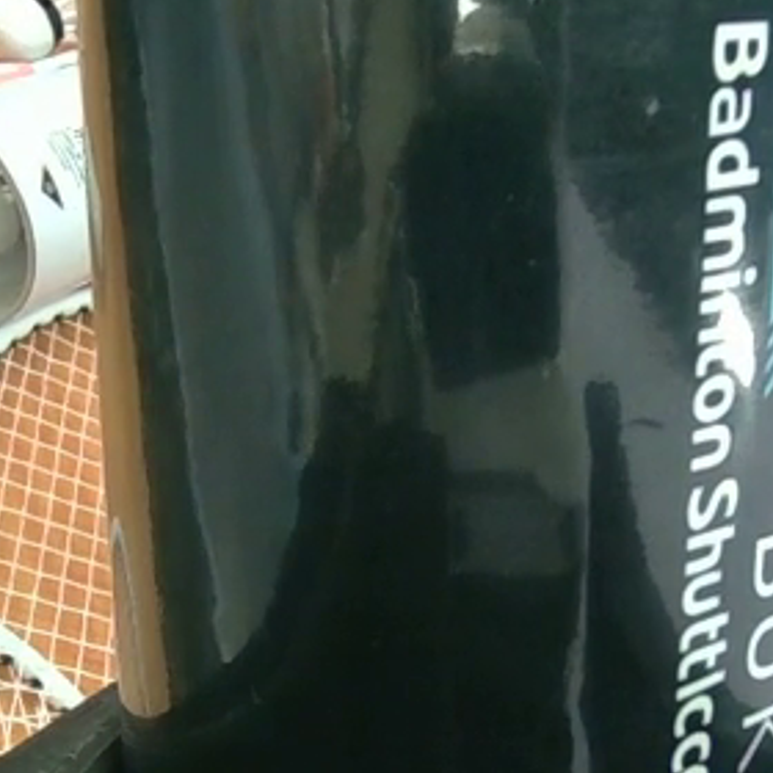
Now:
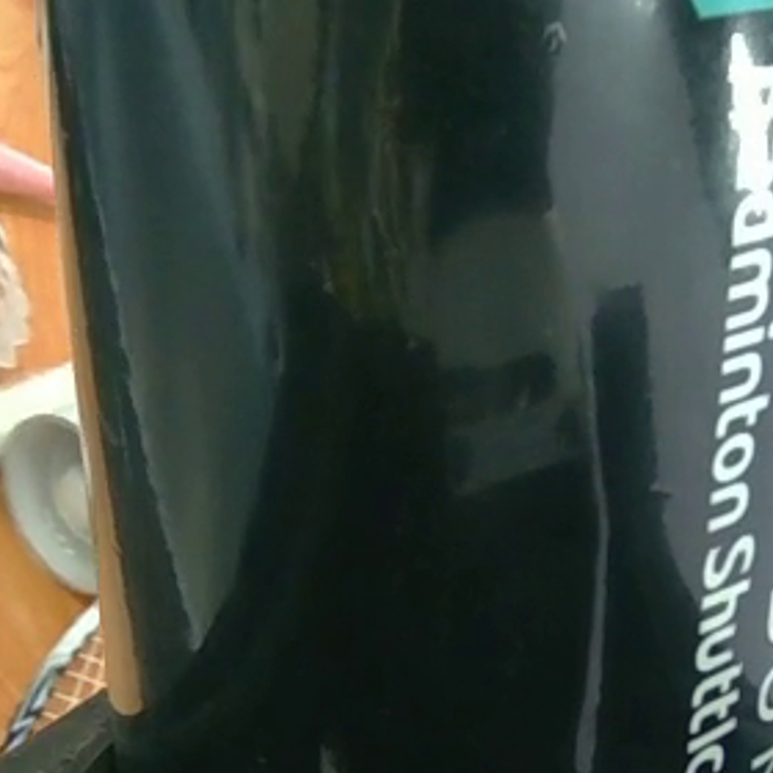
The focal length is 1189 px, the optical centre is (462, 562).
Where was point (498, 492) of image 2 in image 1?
moved
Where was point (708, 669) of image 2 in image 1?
moved
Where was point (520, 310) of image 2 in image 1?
moved
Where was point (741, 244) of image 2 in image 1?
moved
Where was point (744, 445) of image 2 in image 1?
moved
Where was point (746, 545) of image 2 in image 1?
moved
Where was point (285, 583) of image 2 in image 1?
moved
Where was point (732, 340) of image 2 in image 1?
moved
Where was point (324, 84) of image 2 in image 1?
moved
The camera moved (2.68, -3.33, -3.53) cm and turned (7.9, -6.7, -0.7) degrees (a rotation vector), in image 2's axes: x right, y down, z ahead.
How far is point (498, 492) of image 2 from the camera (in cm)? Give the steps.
Match in image 1: it moved, so can't triangulate
Depth by eye ≈ 8.0 cm
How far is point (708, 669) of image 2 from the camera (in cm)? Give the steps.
Match in image 1: it moved, so can't triangulate
Depth by eye ≈ 8.9 cm
